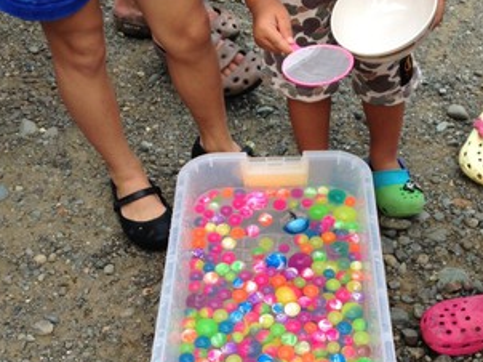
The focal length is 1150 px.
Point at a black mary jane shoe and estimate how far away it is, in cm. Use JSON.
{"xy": [147, 226], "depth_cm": 187.4}
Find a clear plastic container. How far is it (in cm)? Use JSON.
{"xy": [250, 324], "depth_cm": 170.4}
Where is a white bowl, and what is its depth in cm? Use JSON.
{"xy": [384, 13], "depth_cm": 158.5}
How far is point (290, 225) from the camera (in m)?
1.809
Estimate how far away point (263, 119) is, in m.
2.138
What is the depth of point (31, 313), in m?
1.822
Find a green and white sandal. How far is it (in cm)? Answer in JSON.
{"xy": [397, 193], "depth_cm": 190.5}
